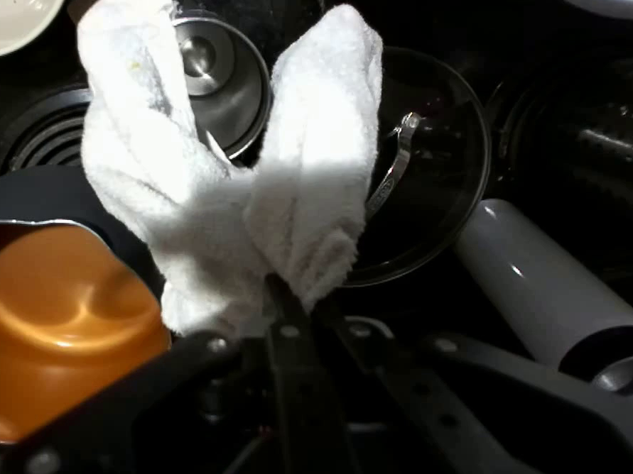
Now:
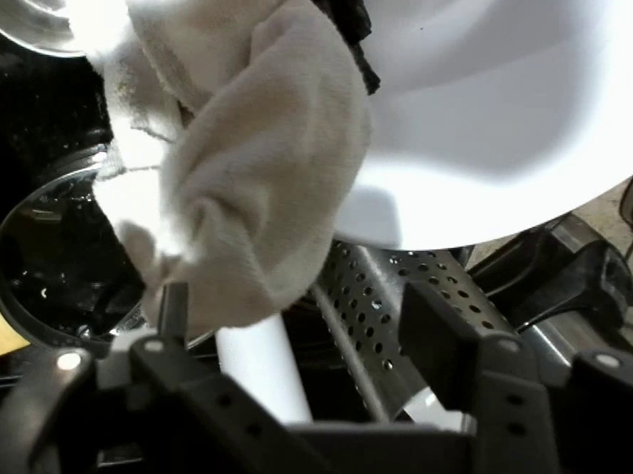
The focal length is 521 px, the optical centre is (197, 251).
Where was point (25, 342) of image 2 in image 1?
hidden
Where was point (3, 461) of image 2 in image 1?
on the gripper
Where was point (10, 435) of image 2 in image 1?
on the gripper
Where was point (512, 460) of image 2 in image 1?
on the gripper
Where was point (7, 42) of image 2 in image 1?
out of view
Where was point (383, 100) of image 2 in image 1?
out of view
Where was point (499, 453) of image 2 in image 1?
on the gripper
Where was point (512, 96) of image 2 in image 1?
out of view
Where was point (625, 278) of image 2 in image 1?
out of view
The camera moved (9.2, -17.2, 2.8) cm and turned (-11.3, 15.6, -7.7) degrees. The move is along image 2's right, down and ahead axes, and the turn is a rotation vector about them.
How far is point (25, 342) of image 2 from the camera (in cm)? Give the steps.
Same point in image 1: hidden, so can't triangulate
Estimated depth ≈ 47.9 cm
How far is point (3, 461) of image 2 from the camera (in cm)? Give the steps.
Same point in image 1: it moves with the camera, so can't triangulate
Estimated depth ≈ 8.5 cm
